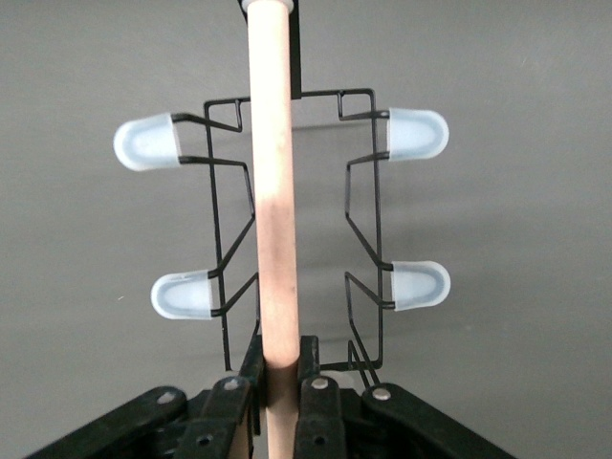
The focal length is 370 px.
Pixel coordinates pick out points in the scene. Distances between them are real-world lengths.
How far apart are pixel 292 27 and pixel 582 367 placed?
19.81 inches

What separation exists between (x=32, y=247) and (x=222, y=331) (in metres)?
0.227

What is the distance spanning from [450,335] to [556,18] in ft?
1.135

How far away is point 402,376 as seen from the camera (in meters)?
0.436

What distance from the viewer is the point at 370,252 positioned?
0.393 meters

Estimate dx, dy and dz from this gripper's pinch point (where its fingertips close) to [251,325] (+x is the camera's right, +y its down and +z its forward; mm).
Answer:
(-55, 42, 257)

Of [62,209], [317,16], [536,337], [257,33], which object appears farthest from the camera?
[536,337]

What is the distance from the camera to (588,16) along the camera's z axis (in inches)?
14.36

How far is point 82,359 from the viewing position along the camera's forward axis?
0.427 meters

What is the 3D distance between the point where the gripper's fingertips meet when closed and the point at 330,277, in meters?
0.251

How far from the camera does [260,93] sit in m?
0.123

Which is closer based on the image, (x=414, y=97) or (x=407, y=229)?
(x=414, y=97)

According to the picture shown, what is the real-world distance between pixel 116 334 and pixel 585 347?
0.547m

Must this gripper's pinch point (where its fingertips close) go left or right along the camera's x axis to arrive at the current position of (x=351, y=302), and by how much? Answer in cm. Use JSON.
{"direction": "right", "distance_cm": 5.8}

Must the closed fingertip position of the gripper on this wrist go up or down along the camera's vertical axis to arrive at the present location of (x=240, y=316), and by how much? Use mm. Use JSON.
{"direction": "down", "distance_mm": 31}

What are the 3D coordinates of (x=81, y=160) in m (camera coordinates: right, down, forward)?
(-0.238, -0.077, 0.385)

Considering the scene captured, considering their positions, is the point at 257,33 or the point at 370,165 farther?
the point at 370,165

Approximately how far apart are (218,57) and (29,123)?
8.16 inches

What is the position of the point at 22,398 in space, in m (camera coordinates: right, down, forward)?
(-0.339, 0.195, 0.436)

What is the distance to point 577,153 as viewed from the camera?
0.390 m

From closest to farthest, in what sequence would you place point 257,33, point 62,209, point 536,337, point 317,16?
point 257,33 → point 317,16 → point 62,209 → point 536,337

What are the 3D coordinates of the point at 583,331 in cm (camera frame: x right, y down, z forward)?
(32.0, 11.4, 42.8)

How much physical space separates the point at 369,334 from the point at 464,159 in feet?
0.717

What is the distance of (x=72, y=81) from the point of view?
370 mm

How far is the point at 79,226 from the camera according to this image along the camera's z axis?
398 mm

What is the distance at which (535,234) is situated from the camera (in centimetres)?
40.6

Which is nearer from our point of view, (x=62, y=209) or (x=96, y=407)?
(x=62, y=209)
